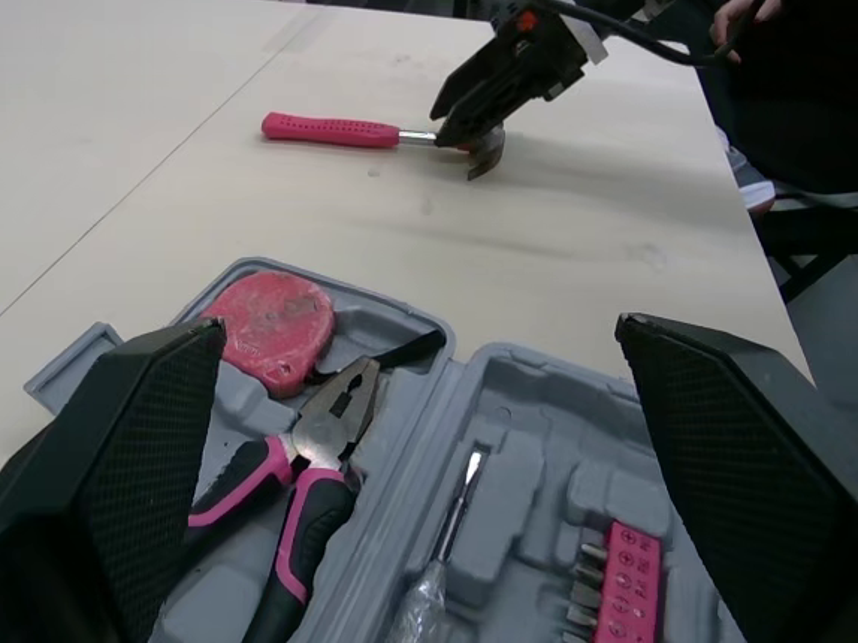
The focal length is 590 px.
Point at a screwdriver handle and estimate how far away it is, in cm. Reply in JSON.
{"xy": [352, 133], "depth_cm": 43.4}
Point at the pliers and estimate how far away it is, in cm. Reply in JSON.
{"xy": [335, 419], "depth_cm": 23.8}
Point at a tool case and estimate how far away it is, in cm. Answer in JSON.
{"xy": [574, 467], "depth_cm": 22.6}
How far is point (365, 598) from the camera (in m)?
0.182
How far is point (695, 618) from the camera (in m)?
0.188
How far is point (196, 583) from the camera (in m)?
0.196
